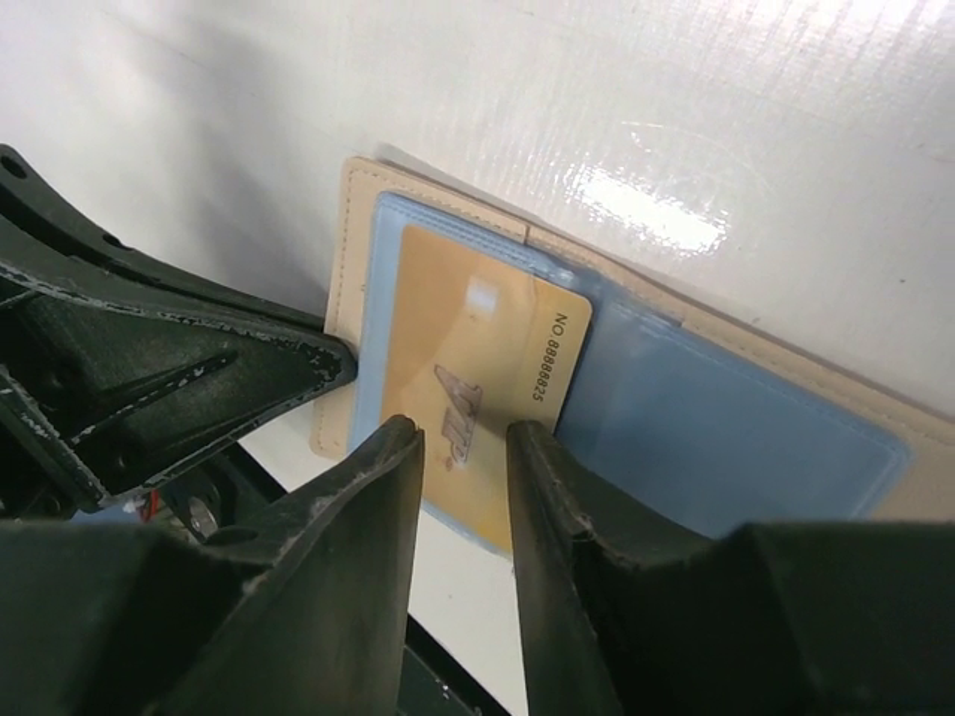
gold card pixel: (478, 343)
